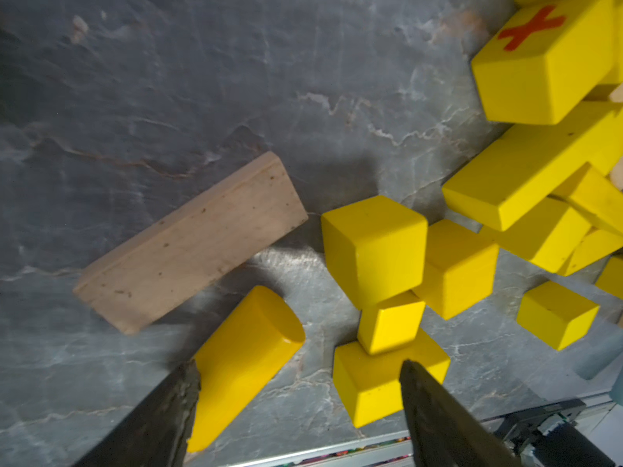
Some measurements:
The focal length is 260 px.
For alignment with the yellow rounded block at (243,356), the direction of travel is left.
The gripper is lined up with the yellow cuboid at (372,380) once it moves four centimetres right and four centimetres down.
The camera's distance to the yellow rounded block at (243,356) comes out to ten centimetres.
